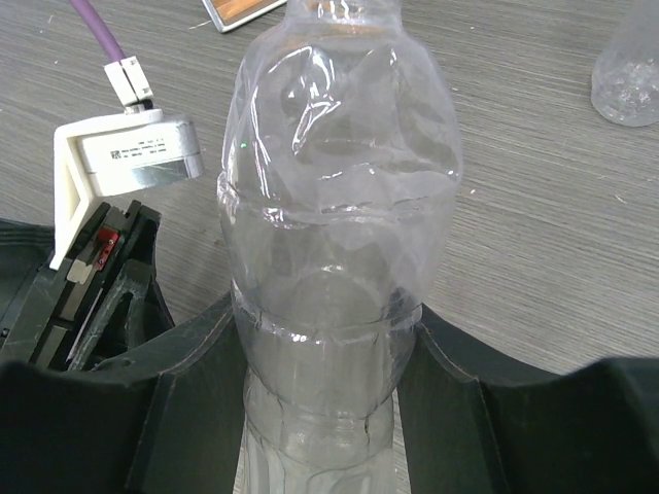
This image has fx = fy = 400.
[request] Depth of the spot at (355,311) from the viewer? I need it in metres. No need to be exact.
[reply] 0.11
[request] So which is further, the spot at (45,181) or the spot at (87,343)?
[reply] spot at (45,181)
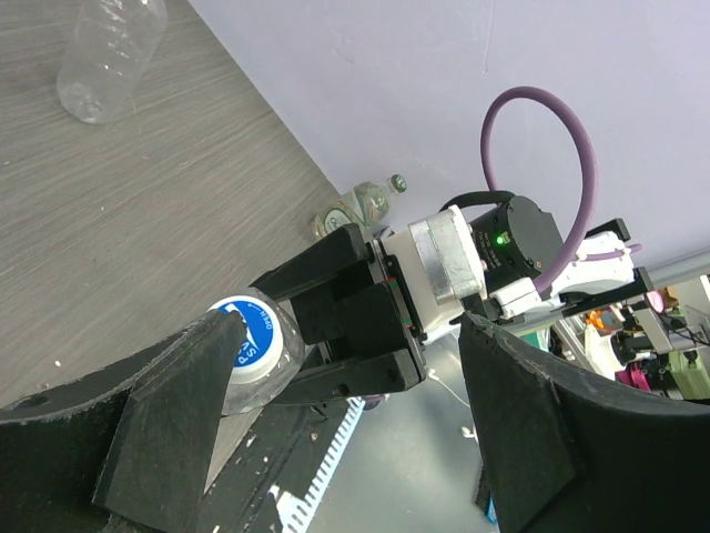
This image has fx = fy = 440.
[request] Depth of the spot at (191,446) from the viewer? I need it in metres. No need to be exact.
[reply] 0.11
[request] So which is further, the spot at (569,475) or the spot at (72,261)?
[reply] spot at (72,261)
